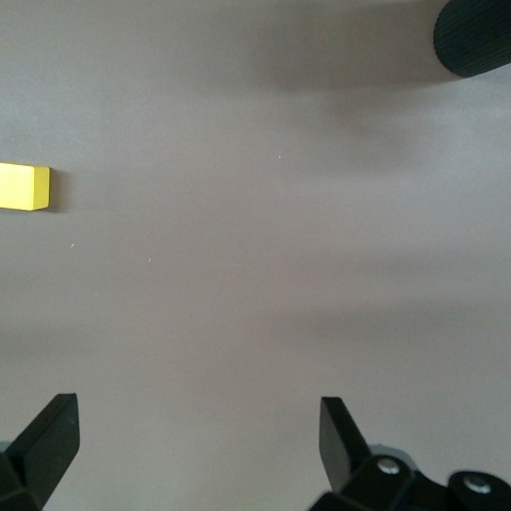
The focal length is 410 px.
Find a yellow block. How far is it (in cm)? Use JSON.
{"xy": [18, 186], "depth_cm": 45.6}
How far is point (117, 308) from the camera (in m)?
0.54
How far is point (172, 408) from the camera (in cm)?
57.3
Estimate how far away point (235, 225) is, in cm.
52.7
